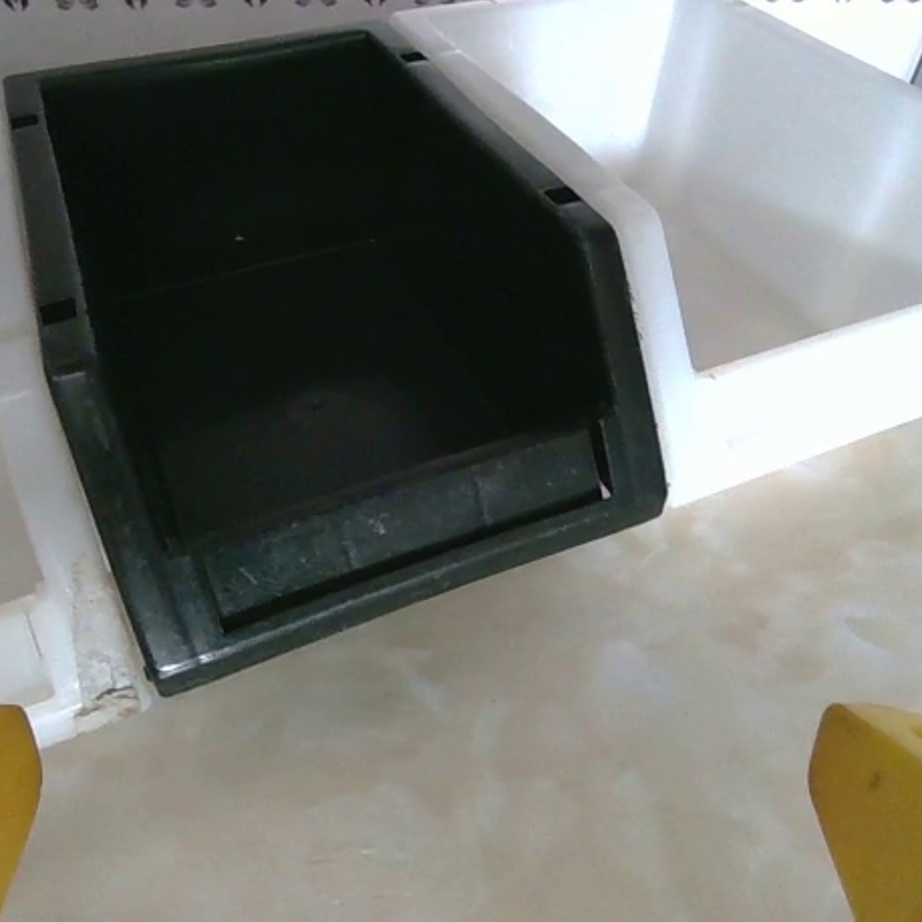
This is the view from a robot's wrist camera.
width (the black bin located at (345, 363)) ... 116mm
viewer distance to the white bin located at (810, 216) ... 264mm
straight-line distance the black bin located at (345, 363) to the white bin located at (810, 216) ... 163mm
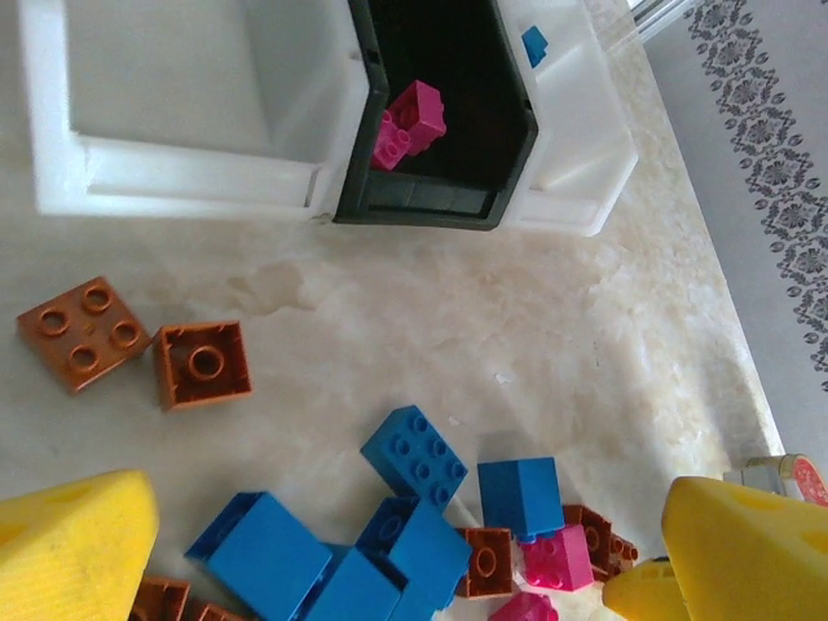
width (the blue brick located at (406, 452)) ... 35mm
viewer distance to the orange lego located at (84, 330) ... 182mm
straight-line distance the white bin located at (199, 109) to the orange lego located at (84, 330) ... 132mm
